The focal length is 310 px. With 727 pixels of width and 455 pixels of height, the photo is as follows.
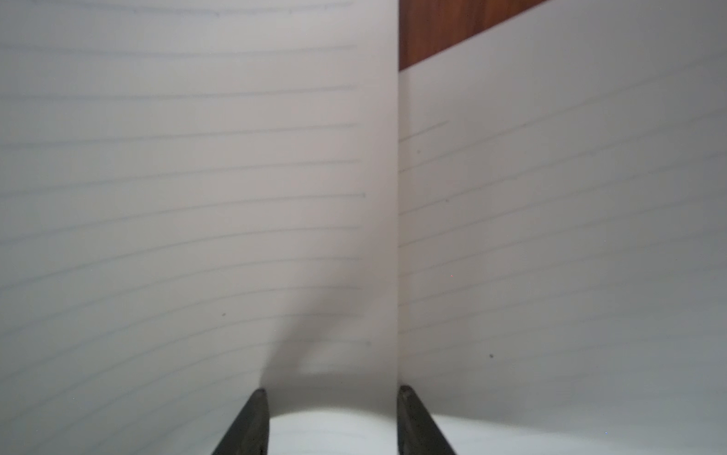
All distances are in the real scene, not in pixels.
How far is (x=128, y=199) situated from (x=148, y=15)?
0.04 meters

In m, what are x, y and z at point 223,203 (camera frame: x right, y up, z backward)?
(-0.037, 0.006, -0.079)

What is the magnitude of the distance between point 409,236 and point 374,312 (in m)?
0.02

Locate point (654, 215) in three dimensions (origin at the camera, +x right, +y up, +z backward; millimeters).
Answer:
(67, 3, -77)

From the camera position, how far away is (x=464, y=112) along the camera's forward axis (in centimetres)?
7.5

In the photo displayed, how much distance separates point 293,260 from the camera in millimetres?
86

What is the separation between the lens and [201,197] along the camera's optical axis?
0.08 meters

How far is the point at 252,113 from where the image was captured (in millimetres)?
74

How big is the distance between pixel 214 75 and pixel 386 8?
0.138ft

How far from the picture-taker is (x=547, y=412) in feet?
0.31

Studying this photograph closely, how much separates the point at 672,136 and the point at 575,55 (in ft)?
0.09

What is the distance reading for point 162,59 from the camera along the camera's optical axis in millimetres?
69

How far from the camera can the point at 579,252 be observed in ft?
0.27

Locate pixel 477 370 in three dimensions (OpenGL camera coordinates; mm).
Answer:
(32, -38, -92)

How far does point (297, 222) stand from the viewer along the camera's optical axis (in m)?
0.08

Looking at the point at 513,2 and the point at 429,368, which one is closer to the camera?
the point at 513,2

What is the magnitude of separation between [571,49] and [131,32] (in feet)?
0.32

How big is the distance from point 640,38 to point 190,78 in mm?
98

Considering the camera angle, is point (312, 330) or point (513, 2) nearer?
point (513, 2)

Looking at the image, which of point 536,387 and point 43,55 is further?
point 536,387

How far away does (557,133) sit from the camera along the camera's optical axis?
7.5 centimetres
